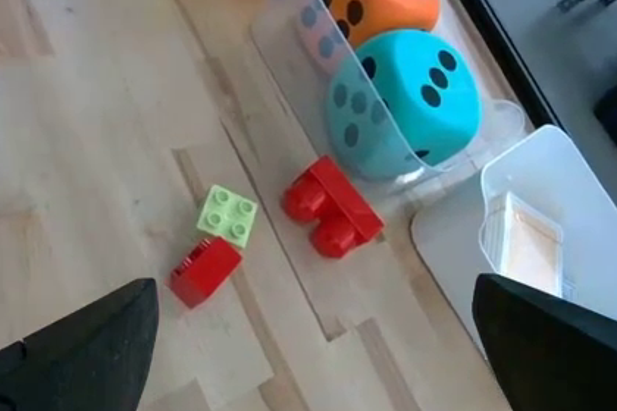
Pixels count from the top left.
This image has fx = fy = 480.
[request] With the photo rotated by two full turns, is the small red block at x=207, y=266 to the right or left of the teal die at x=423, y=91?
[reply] left
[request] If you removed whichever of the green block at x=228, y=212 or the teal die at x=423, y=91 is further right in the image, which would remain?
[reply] the green block
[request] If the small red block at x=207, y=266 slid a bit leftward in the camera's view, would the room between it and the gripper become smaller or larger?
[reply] larger
